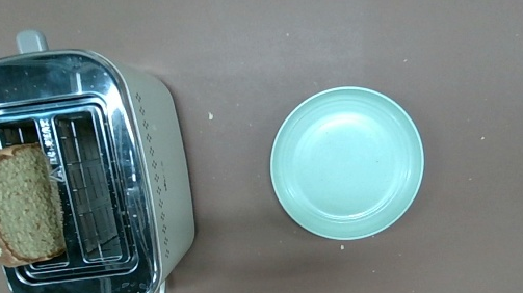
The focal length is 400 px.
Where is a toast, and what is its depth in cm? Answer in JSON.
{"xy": [18, 205], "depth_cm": 34.5}
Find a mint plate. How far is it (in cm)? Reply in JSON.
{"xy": [346, 161], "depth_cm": 53.6}
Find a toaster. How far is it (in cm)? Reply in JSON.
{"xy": [154, 187], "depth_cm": 38.8}
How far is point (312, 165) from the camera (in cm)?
53.7
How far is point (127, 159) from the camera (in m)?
0.361
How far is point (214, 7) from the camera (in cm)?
50.7
